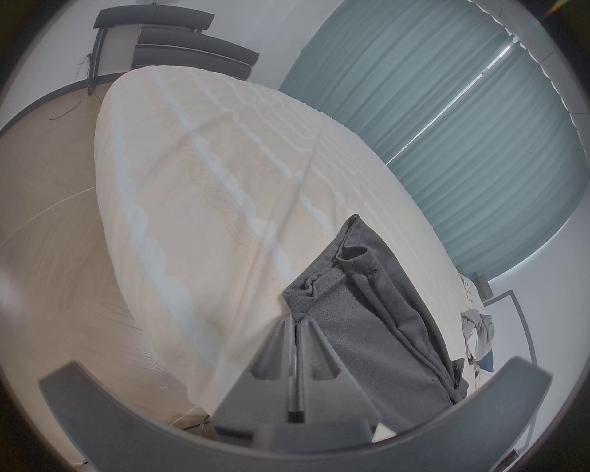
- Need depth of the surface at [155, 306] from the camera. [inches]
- roughly 2.5 inches
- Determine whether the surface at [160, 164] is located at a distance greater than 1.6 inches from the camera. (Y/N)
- Y
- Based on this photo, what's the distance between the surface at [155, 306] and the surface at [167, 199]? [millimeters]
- roughly 70 millimeters
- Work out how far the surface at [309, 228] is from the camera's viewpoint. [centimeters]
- roughly 15.5 centimeters
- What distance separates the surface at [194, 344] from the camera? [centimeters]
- roughly 6.5 centimeters
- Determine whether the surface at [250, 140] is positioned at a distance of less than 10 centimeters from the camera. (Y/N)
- N
